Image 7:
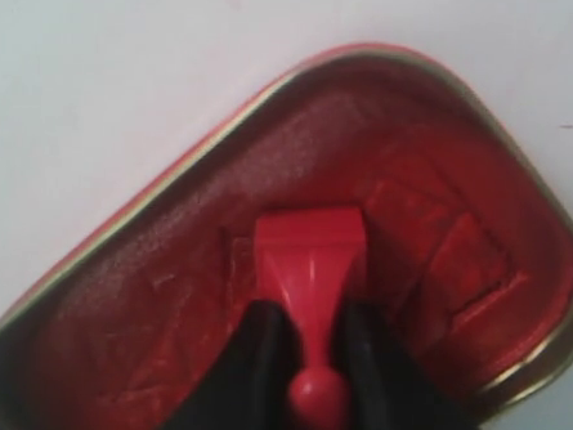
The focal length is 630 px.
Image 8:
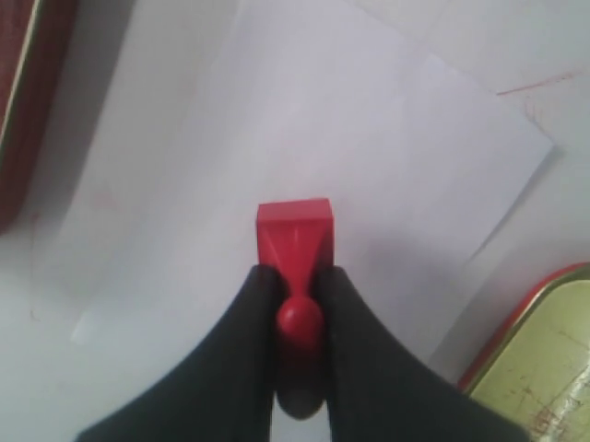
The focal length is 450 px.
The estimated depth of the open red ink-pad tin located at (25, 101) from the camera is fourteen centimetres.
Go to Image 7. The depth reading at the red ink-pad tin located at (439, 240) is fourteen centimetres.
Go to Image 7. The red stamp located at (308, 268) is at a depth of eleven centimetres.
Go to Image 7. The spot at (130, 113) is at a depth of fourteen centimetres.
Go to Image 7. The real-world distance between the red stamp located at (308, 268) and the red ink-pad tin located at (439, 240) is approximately four centimetres.
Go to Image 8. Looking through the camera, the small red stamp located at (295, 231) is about eleven centimetres away.
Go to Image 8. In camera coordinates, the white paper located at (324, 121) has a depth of fifteen centimetres.
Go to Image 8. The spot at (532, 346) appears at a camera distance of seventeen centimetres.
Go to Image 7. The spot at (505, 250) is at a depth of fourteen centimetres.
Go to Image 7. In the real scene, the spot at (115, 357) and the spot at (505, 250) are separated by nine centimetres, point to point.
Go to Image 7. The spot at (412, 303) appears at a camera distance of fourteen centimetres.
